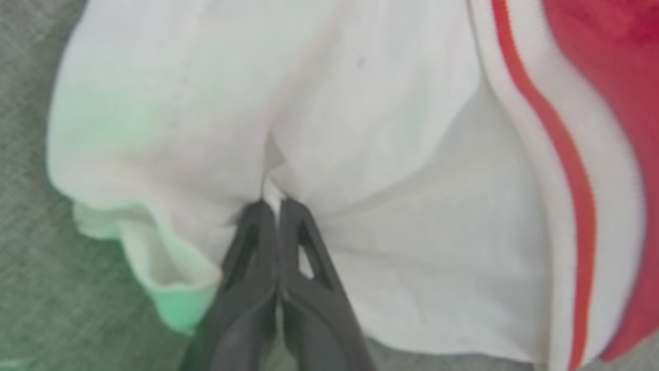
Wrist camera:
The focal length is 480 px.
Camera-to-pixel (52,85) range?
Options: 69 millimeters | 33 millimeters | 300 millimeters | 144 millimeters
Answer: 69 millimeters
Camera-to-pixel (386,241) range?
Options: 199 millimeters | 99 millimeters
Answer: 99 millimeters
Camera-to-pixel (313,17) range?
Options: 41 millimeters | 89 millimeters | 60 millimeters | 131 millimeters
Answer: 89 millimeters
